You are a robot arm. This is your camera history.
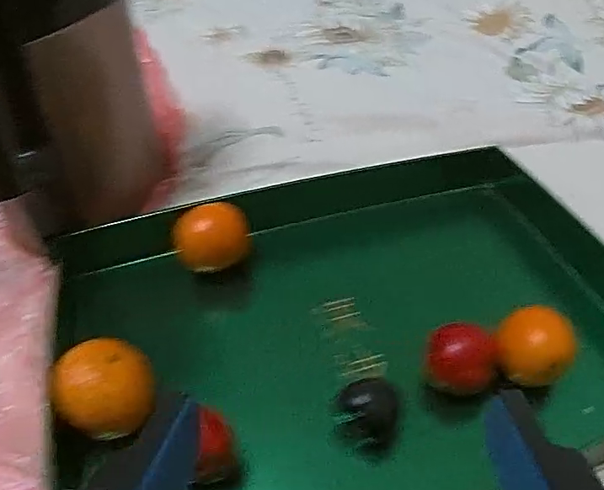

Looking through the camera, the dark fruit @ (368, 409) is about 20.3 cm away.
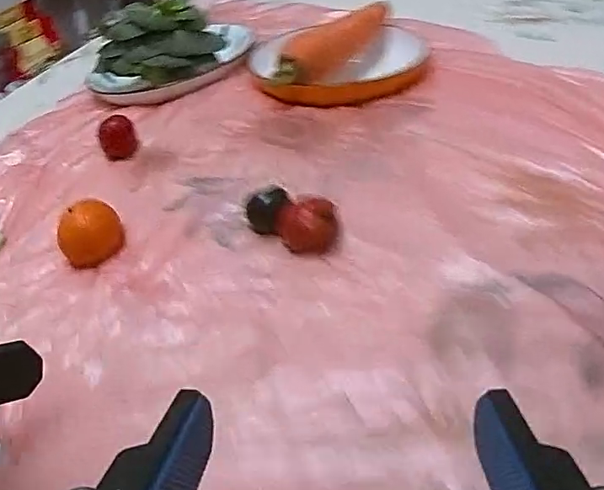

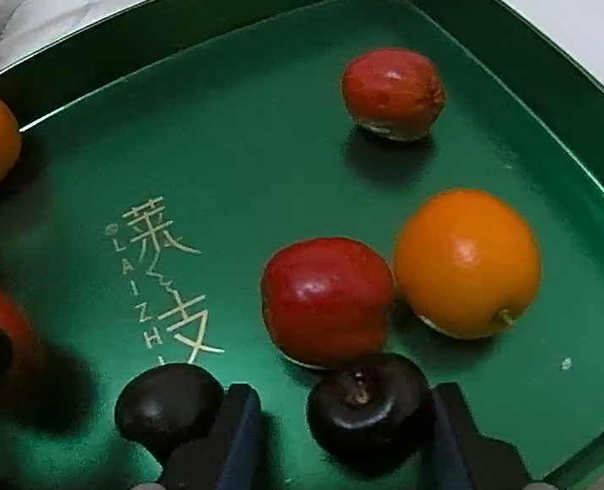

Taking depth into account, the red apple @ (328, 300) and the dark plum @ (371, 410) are 2.7 cm apart.
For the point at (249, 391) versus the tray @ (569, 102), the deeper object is the tray @ (569, 102).
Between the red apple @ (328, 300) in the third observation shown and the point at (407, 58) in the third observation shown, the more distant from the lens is the point at (407, 58) in the third observation shown.
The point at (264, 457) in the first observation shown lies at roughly 21.0 cm from the camera.
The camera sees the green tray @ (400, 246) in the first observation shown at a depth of 31.2 cm.
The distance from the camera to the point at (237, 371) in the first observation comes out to 24.8 cm.
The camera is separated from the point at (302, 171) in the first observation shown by 36.9 cm.
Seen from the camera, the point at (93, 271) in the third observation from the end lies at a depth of 30.8 cm.
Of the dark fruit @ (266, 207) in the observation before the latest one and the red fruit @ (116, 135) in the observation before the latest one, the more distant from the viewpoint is the red fruit.
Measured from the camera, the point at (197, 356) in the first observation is 25.6 cm away.
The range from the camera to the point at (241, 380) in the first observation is 24.3 cm.
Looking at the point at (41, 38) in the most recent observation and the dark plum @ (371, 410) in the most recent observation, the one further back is the point at (41, 38) in the most recent observation.
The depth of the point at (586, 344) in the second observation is 22.4 cm.
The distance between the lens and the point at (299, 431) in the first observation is 22.0 cm.
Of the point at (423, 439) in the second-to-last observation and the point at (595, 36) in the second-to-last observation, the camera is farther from the point at (595, 36) in the second-to-last observation.
